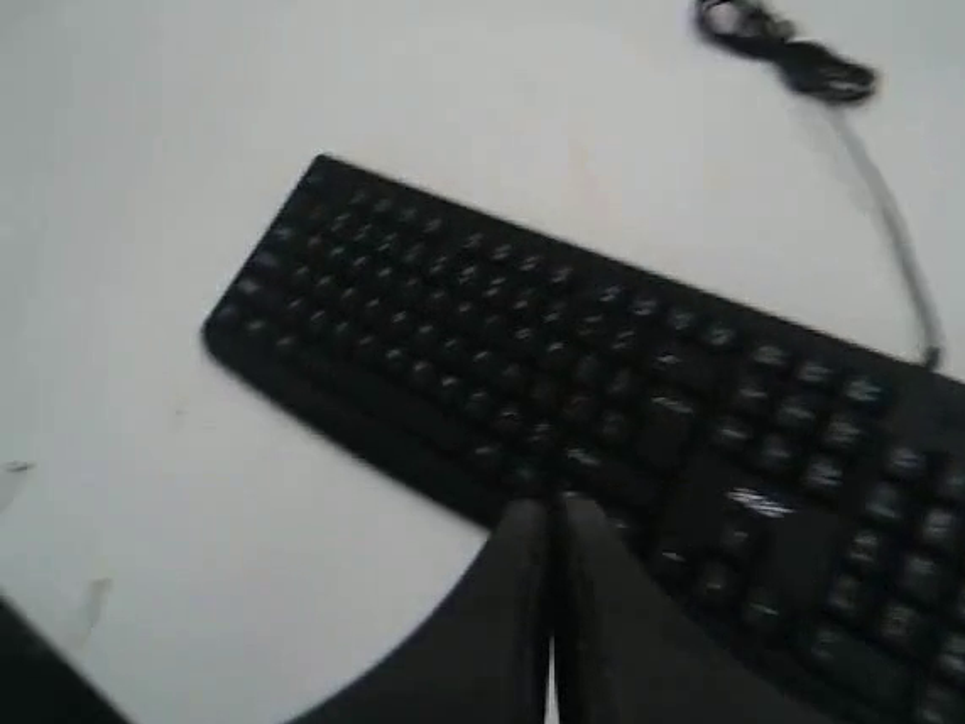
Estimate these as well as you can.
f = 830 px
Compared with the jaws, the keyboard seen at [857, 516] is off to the right.
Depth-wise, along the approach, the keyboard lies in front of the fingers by 17.1 cm.
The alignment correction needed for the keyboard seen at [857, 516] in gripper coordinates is 11.9 cm right and 8.5 cm down.
